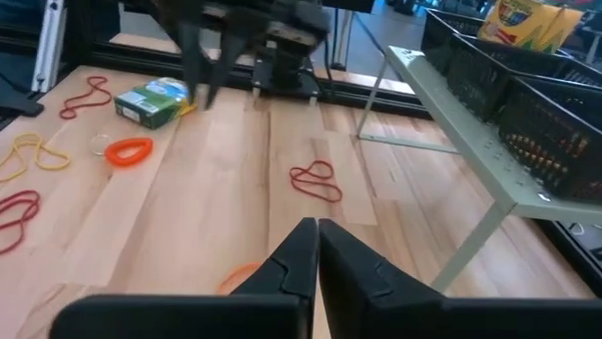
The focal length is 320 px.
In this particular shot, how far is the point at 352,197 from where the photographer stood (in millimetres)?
429

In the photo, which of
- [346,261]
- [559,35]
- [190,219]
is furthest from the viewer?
[559,35]

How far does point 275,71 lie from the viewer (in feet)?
2.00

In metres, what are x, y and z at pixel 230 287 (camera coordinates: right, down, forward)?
(-0.065, 0.108, 0.292)

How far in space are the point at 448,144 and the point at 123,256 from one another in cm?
55.7

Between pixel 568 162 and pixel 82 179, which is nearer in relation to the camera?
pixel 568 162

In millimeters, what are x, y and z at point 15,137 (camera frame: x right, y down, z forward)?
(-348, -39, 380)

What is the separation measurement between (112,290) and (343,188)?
289 millimetres

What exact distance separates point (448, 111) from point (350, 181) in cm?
16.9

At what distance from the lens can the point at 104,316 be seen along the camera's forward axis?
3.3 centimetres

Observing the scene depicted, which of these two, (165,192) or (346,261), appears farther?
(165,192)

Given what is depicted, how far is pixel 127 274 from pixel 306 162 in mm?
271

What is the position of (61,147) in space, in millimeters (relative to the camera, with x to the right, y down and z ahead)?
(-294, -27, 384)

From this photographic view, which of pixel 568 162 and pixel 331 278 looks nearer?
pixel 331 278

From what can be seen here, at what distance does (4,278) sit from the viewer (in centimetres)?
25.3

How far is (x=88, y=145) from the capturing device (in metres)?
0.40

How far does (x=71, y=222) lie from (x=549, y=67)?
0.55m

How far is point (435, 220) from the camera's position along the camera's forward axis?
0.43m

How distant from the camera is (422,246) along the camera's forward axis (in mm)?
387

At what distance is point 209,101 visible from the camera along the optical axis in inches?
9.92

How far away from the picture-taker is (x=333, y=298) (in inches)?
3.11

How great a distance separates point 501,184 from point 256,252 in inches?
8.85

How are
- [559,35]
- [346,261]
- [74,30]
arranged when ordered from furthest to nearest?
[74,30] > [559,35] > [346,261]
